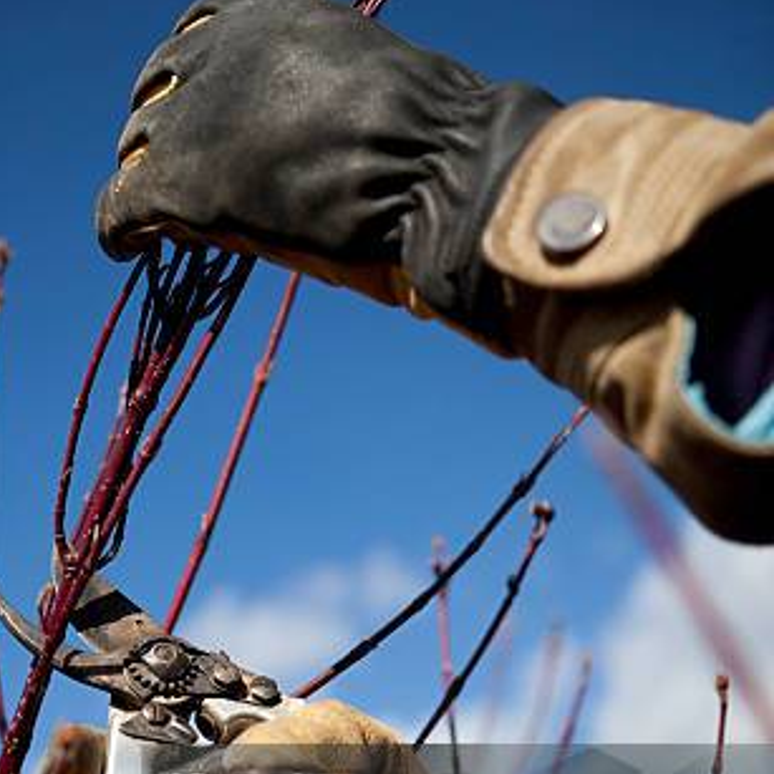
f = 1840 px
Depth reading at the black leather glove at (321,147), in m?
The depth is 0.576 m.
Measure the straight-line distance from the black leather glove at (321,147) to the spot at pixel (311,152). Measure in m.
It comes to 0.004 m.
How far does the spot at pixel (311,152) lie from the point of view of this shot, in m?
Around 0.576 m.
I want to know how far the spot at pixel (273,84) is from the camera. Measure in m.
It's about 0.584 m away.
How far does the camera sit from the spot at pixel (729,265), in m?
Somewhere near 0.533 m.
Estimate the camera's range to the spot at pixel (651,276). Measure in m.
Roughly 0.522 m.
